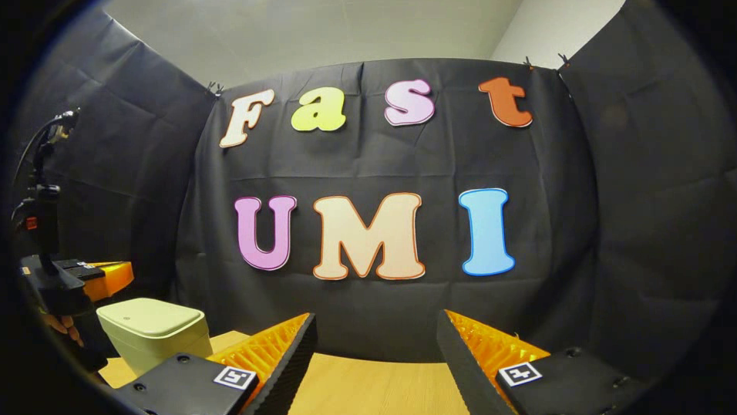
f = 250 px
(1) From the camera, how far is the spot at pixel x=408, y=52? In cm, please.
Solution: 199 cm
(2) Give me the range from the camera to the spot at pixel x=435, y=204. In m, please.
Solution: 0.73 m
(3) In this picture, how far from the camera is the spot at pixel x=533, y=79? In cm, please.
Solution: 76 cm
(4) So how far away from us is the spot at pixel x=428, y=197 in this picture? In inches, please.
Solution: 29 in
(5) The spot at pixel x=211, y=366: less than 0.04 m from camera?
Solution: no
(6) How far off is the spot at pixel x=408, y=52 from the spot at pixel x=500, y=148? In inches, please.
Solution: 77 in
